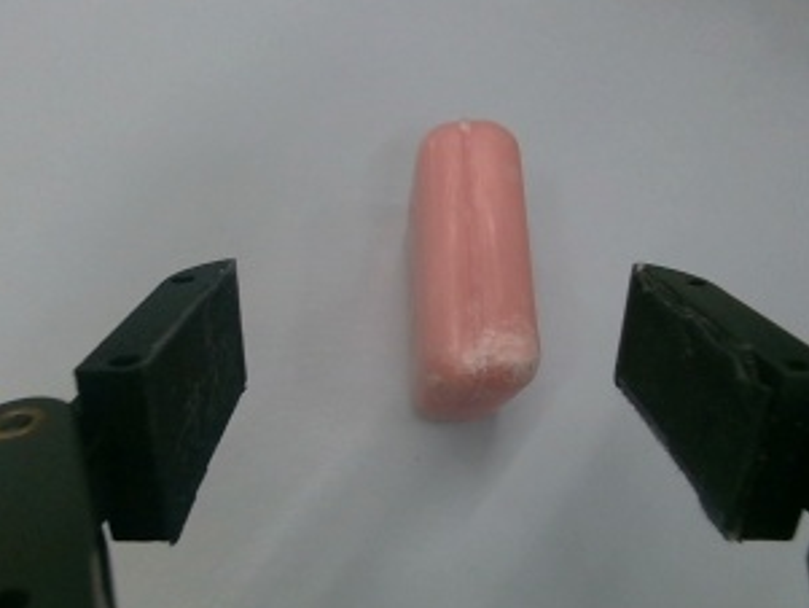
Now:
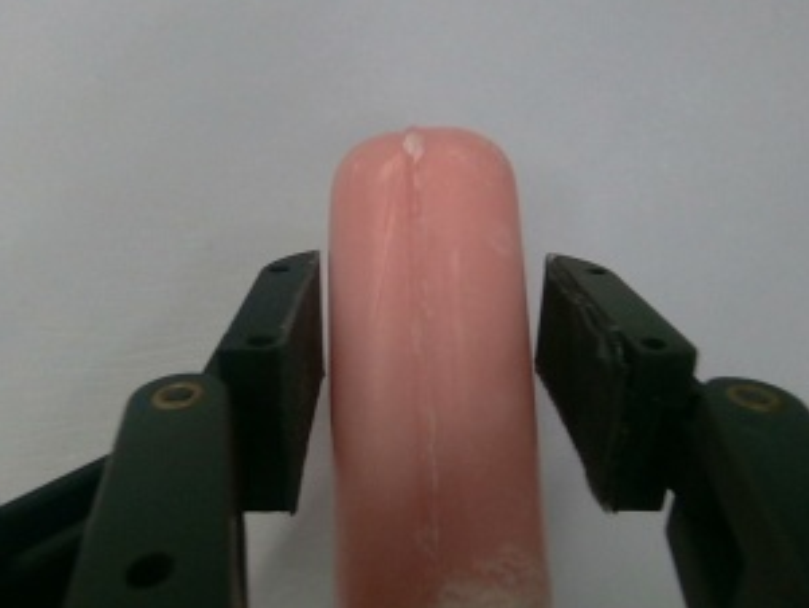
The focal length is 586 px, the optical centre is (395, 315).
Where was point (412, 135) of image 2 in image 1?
[464, 125]
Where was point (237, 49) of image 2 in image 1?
[342, 96]
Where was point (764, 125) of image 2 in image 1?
[690, 150]
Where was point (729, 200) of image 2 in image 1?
[667, 195]
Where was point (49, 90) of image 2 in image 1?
[221, 117]
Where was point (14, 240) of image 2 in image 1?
[197, 206]
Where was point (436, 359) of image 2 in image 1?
[481, 231]
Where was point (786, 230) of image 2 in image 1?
[706, 215]
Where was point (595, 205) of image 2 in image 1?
[576, 196]
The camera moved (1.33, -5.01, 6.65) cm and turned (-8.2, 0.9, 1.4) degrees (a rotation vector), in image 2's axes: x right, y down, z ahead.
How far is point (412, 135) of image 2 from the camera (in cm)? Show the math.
Match in image 1: (464, 125)
Lens distortion: small
With the camera's turn undone = (464, 125) rotated by (8.2, -0.9, -1.4) degrees = (453, 26)
Shift in y = 26 - 135 = -109 px
Pixels from centre = 26 - 315 = -289 px
Depth = (focal length * move down - pixels from centre * move ahead) / shift = (586 * (-5.01) - (-289) * 6.65) / (-109) = (-2935.86 - (-1921.85)) / (-109) = -1014.01 / (-109) = 9.3 cm
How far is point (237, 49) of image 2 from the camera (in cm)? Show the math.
Match in image 1: (342, 96)
Lens distortion: small
With the camera's turn undone = (342, 96) rotated by (8.2, -0.9, -1.4) degrees = (322, -5)
Shift in x = 322 - 237 = 85 px
Pixels from centre = 322 - 395 = -73 px
Depth = (focal length * move right - pixels from centre * move ahead) / shift = (586 * 1.33 - (-73) * 6.65) / 85 = (779.38 - (-485.45)) / 85 = 1264.83 / 85 = 14.9 cm
